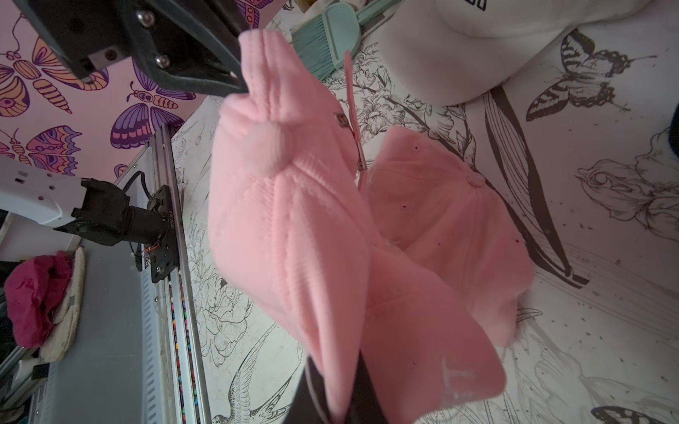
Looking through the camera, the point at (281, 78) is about 9 centimetres away.
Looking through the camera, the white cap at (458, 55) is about 26 centimetres away.
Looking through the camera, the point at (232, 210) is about 8 centimetres away.
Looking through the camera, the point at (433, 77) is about 27 centimetres away.
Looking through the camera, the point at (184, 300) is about 42 centimetres away.
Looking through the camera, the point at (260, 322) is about 32 centimetres away.
